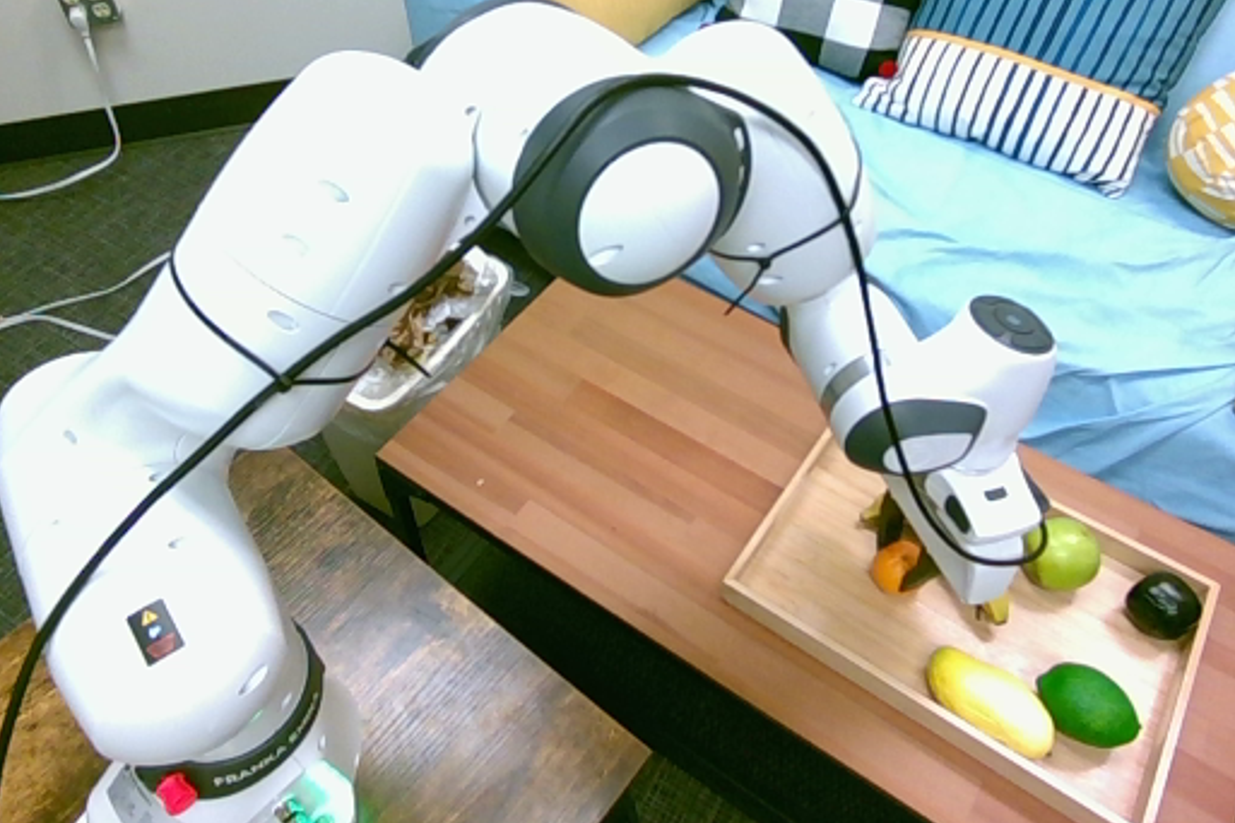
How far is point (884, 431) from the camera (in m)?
0.734
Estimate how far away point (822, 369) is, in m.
0.793
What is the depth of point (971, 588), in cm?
84.7
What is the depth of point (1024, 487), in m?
0.817
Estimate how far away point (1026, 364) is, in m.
0.732
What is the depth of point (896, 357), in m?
0.759
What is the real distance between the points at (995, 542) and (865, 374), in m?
0.199
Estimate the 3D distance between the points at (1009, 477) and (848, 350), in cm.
18.8
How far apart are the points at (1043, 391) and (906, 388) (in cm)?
11.7
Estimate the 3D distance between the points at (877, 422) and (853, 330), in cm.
8.5
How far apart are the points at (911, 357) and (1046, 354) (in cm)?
9.8
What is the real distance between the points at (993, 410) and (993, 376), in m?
0.030
